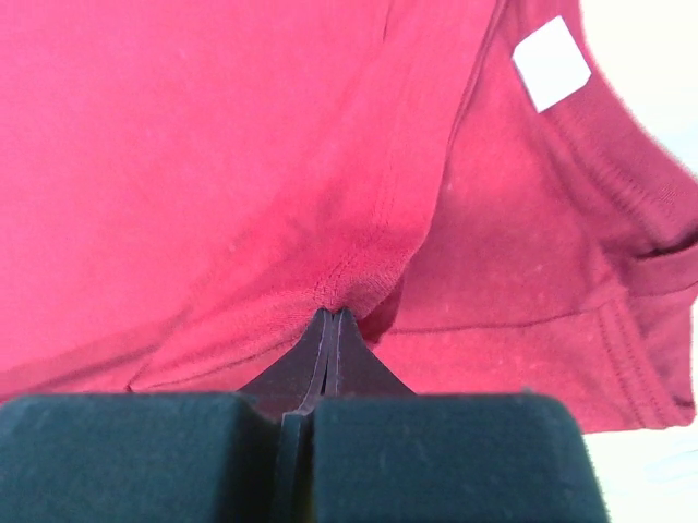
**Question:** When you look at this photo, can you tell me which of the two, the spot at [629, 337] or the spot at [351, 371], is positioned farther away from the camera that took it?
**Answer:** the spot at [629, 337]

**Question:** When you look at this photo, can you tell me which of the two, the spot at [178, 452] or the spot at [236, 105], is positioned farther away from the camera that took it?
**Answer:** the spot at [236, 105]

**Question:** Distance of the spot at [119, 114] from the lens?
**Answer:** approximately 7.7 in

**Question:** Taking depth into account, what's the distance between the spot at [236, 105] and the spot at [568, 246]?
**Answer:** approximately 6.3 in

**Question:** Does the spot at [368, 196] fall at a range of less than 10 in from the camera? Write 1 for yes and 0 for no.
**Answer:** 1

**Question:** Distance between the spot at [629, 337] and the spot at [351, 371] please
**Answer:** approximately 5.7 in

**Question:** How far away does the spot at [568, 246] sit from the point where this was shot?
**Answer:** approximately 7.2 in

